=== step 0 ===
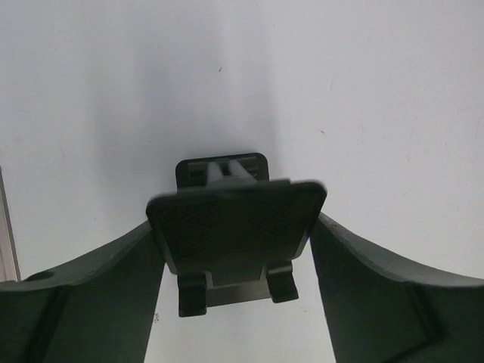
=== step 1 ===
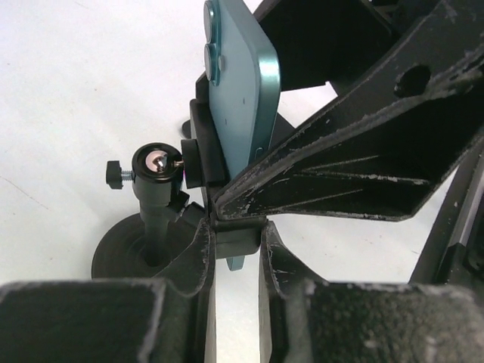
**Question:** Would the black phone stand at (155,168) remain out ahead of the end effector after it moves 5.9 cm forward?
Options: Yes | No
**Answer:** No

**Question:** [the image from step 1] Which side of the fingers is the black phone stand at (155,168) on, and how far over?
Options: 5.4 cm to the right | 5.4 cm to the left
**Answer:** 5.4 cm to the left

